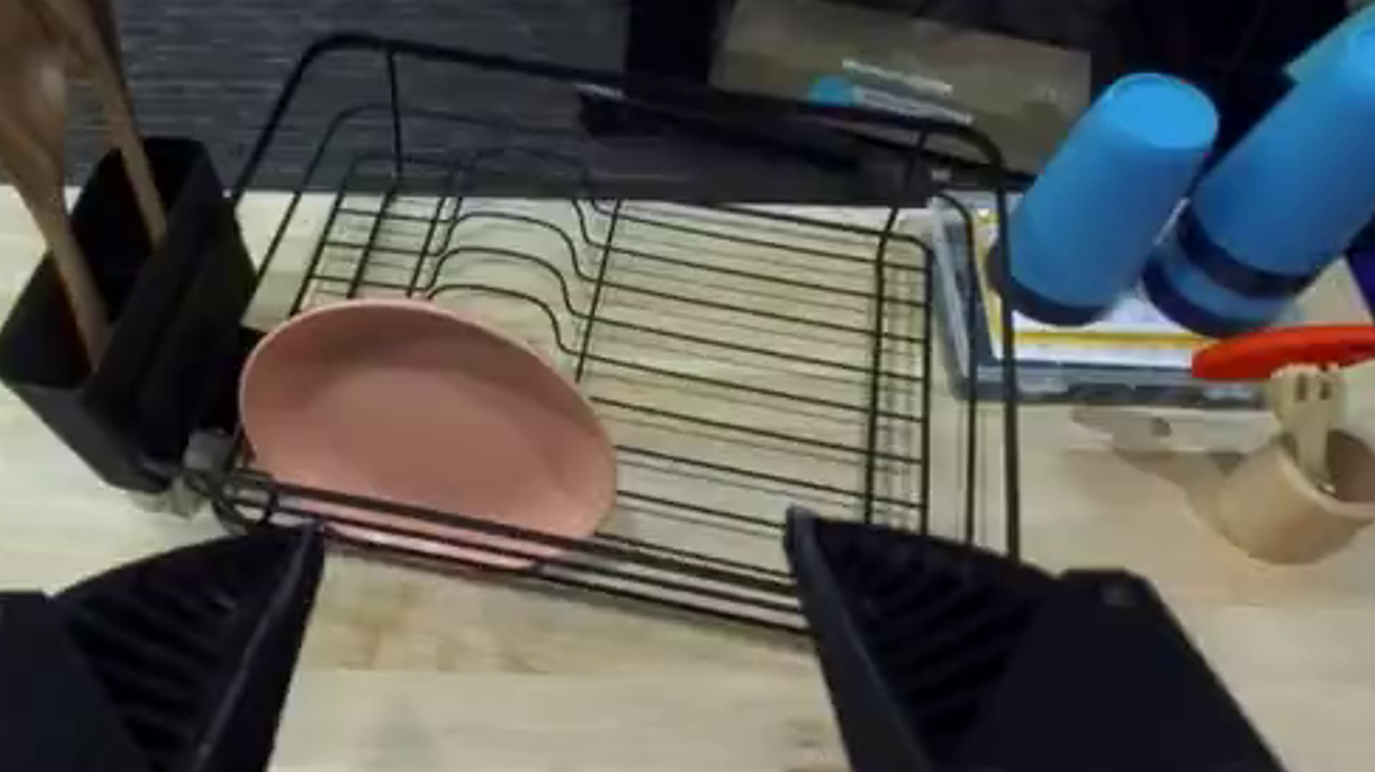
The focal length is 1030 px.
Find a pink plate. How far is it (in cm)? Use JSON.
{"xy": [404, 409], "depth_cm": 47.6}
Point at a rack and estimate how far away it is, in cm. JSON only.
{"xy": [736, 316], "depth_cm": 62.2}
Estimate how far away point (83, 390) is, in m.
0.435
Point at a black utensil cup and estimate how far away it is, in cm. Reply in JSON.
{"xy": [122, 409], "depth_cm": 46.3}
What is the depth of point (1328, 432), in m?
0.493
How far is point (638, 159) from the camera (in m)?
1.878
